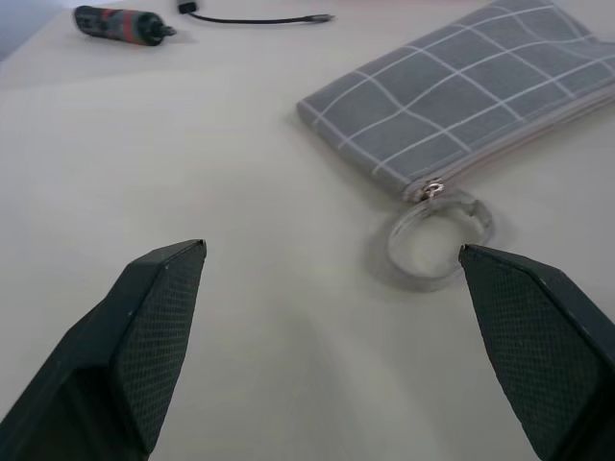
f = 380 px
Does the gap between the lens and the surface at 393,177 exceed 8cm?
yes
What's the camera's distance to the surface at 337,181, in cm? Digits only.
19.7
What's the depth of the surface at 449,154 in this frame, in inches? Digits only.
7.3
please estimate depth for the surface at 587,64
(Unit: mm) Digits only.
219
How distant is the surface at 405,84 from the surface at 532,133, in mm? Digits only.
77
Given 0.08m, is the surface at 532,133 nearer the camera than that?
no
